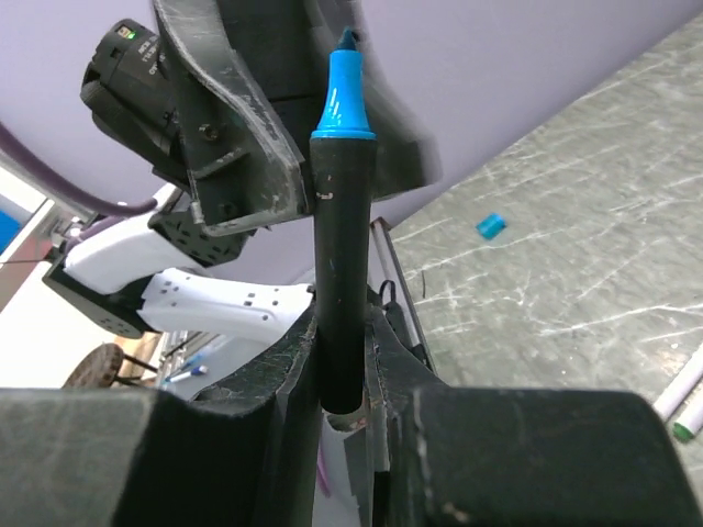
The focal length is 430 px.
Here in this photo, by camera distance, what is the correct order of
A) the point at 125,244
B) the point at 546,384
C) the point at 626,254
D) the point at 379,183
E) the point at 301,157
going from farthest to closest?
1. the point at 626,254
2. the point at 546,384
3. the point at 125,244
4. the point at 379,183
5. the point at 301,157

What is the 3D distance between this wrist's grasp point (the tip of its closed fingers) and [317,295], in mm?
38

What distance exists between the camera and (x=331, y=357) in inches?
4.56

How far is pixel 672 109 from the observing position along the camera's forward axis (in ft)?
1.636

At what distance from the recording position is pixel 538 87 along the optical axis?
0.626 meters

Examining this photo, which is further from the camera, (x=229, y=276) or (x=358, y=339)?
(x=229, y=276)

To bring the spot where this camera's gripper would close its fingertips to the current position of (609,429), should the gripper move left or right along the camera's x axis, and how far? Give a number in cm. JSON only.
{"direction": "right", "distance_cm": 2.4}

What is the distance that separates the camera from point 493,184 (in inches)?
24.19

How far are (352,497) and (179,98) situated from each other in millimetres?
429

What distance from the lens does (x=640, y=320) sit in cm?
38.2

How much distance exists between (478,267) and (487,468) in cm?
52.8

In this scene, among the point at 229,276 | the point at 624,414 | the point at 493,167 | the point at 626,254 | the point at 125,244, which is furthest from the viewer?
the point at 229,276

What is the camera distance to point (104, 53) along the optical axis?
22.3 centimetres

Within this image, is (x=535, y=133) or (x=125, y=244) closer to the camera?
(x=125, y=244)

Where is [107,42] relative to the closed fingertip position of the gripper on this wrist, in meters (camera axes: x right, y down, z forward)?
(-0.127, -0.133, 0.074)

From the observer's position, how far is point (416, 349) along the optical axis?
1.704 feet

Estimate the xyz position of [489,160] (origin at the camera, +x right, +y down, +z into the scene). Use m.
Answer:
(0.197, -0.153, 0.654)

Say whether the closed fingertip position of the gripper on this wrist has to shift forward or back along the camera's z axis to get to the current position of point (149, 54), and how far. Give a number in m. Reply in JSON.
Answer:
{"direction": "forward", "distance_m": 0.080}

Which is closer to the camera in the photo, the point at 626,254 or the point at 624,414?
the point at 624,414

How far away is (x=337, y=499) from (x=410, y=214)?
0.441 m

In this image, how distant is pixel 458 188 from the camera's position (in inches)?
26.05

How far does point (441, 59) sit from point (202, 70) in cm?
52.5

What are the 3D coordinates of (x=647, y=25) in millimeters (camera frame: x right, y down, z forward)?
(400, -327, 593)

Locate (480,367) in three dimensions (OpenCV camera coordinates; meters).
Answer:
(0.128, 0.112, 0.454)

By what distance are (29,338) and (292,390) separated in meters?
2.647

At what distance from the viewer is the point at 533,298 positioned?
1.525 ft

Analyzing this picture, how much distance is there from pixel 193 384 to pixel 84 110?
0.488 m
